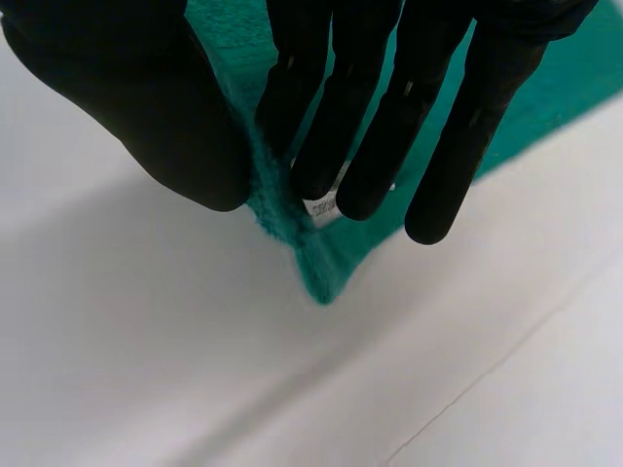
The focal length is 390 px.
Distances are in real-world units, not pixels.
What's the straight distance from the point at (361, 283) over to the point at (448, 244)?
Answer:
6.0 centimetres
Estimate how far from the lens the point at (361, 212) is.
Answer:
14.1 centimetres
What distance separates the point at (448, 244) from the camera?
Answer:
22.4 centimetres
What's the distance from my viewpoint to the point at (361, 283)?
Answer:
20.5 centimetres
